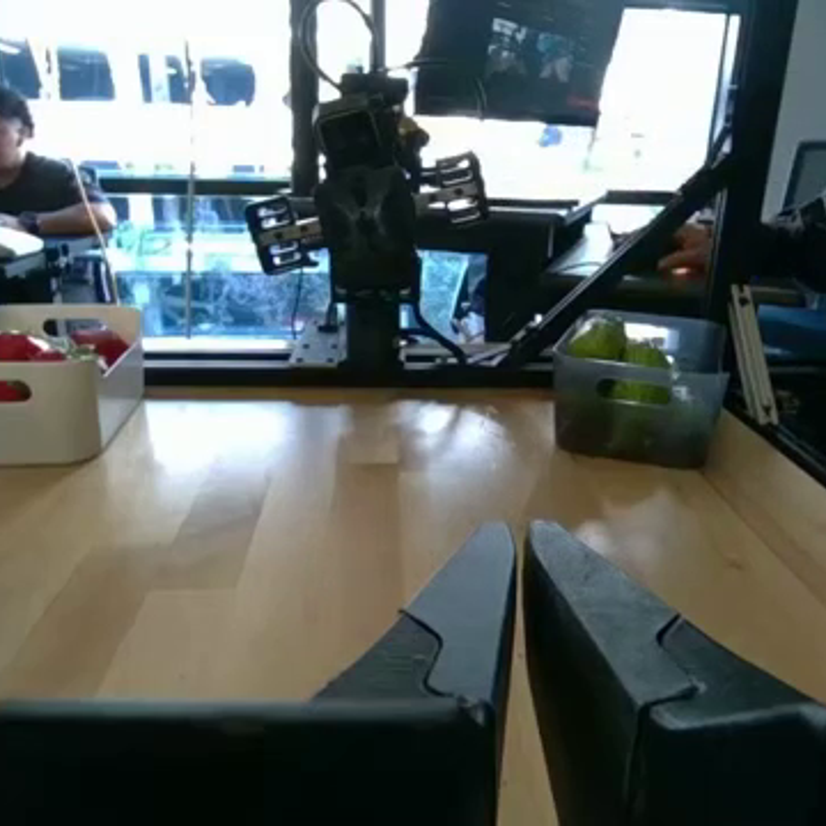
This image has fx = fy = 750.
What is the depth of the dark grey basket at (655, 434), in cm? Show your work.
Actual size ≈ 13.2 cm
Edges: (555, 380), (724, 397)
Size in the image = sqrt((724 - 555)^2 + (397 - 380)^2) = 170 px
Distance = focal length * actual size / size in the image = 750 * 13.2 / 170 = 58.2 cm
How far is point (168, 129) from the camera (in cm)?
328.9
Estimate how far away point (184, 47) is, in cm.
315.0
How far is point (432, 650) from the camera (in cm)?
6.5
